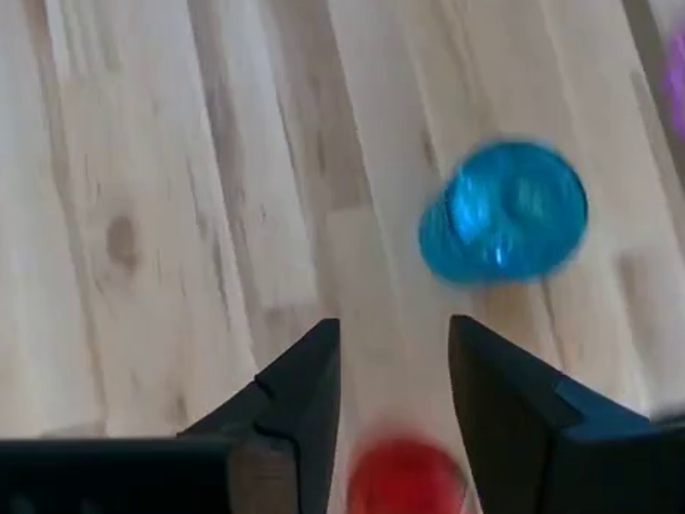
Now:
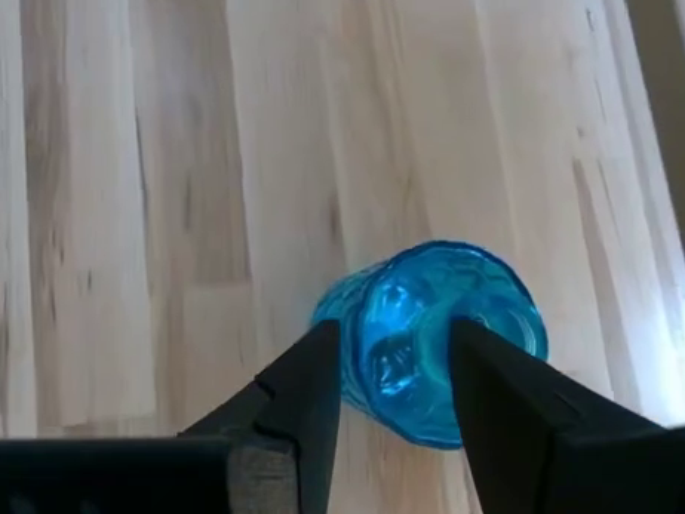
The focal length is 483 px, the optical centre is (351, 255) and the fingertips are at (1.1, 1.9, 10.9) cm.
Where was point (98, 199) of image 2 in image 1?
[260, 156]
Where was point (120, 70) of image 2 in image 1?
[262, 68]
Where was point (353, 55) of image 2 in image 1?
[428, 21]
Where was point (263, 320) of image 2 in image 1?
[384, 227]
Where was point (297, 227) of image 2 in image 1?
[400, 158]
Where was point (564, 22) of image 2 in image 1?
out of view
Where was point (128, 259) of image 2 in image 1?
[285, 195]
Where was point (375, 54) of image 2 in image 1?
[446, 15]
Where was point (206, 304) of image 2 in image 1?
[342, 222]
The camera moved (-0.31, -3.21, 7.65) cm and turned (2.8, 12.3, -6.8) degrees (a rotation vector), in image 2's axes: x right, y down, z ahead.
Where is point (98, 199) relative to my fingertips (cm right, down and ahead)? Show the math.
In image 1: (260, 156)
Lens distortion: small
Corrected for the turn = (260, 156) rotated by (-2.8, -12.3, 6.8) degrees = (160, 158)
Parallax in x = 160 - 98 = 62 px
Pixels from centre = 160 - 351 = -191 px
Depth = (focal length * move right - pixels from centre * move ahead) / parallax = (483 * (-0.31) - (-191) * 7.65) / 62 = (-149.73 - (-1461.15)) / 62 = 1311.42 / 62 = 21.2 cm
Right of the camera = (x - centre x) * depth / focal length = (98 - 351) * 21.2 / 483 = -11.1 cm
Down from the camera = (y - centre y) * depth / focal length = (199 - 255) * 21.2 / 483 = -2.5 cm
From the fingertips = (right, down, depth) - fingertips = (-11.1, -2.5, 21.2) - (1.1, 1.9, 10.9) = (-12.2, -4.4, 10.3) cm
Is that point where the fingertips would close? no
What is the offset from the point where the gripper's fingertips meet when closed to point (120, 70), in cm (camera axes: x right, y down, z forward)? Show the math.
In image 1: (262, 68)
Lens distortion: small
Corrected for the turn = (262, 68) rotated by (-2.8, -12.3, 6.8) degrees = (175, 69)
Parallax in x = 175 - 120 = 55 px
Pixels from centre = 175 - 351 = -176 px
Depth = (focal length * move right - pixels from centre * move ahead) / parallax = (483 * (-0.31) - (-176) * 7.65) / 55 = (-149.73 - (-1346.4)) / 55 = 1196.67 / 55 = 21.8 cm
Right of the camera = (x - centre x) * depth / focal length = (120 - 351) * 21.8 / 483 = -10.4 cm
Down from the camera = (y - centre y) * depth / focal length = (70 - 255) * 21.8 / 483 = -8.3 cm
From the fingertips = (right, down, depth) - fingertips = (-10.4, -8.3, 21.8) - (1.1, 1.9, 10.9) = (-11.5, -10.2, 10.9) cm
Is that point where the fingertips would close? no
